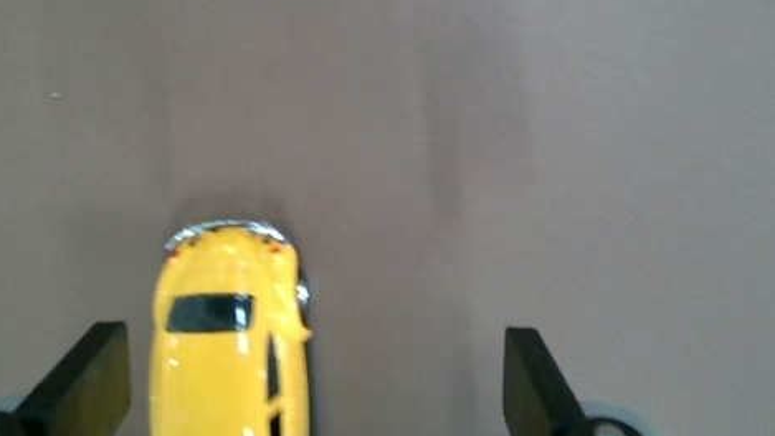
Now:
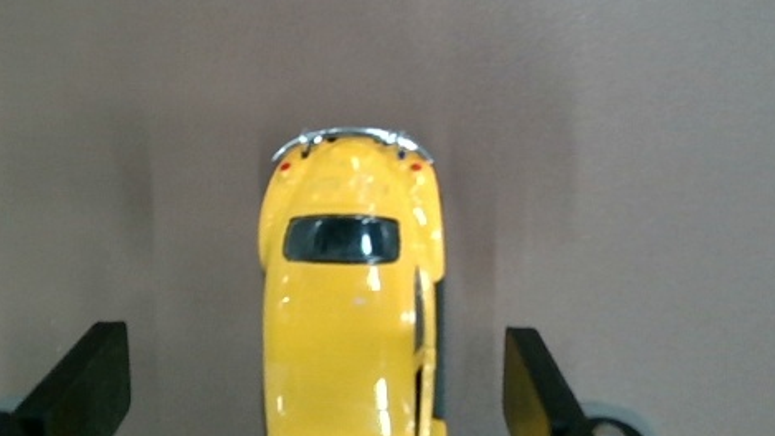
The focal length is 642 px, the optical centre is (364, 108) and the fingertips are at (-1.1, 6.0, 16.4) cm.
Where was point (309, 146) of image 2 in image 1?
[196, 237]
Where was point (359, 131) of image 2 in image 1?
[238, 223]
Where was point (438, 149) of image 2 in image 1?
[306, 233]
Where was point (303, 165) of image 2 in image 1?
[188, 254]
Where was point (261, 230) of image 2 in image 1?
[156, 306]
